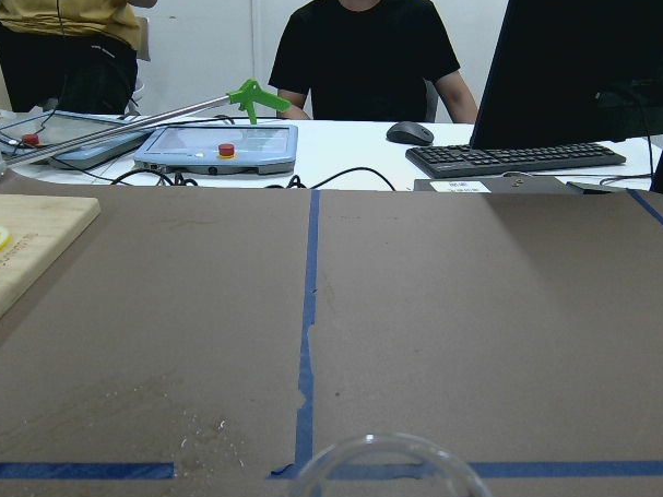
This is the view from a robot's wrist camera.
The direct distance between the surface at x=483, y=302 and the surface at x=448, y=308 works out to 3.4 cm.
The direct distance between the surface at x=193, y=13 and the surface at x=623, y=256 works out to 222.7 cm.
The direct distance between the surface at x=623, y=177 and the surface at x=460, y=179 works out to 33.3 cm.
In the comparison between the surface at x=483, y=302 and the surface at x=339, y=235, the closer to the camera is the surface at x=483, y=302.
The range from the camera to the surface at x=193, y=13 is 224.7 cm.
